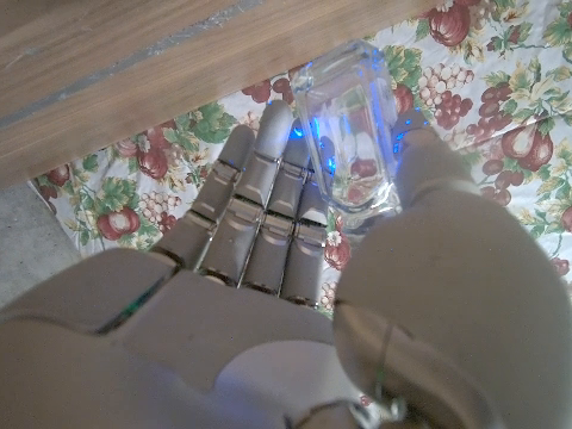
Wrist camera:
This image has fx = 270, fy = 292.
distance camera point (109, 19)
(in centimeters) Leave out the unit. 19.0
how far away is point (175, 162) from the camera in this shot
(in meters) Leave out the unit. 0.545
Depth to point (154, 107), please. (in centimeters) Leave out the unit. 41.0
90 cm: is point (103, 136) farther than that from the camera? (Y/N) N
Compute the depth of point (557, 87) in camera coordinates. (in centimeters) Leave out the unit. 44.1
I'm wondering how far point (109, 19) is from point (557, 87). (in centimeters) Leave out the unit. 63.6
